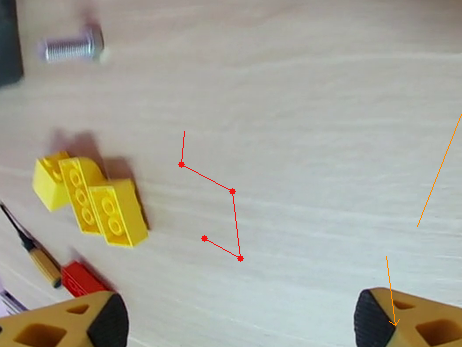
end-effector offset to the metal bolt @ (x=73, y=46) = left: 11.5 centimeters; up: 2.7 centimeters; forward: 17.9 centimeters
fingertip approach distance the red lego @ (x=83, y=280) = 16.0 centimeters
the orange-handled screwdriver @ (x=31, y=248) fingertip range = 40.3 centimeters
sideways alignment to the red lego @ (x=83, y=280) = left: 15.4 centimeters
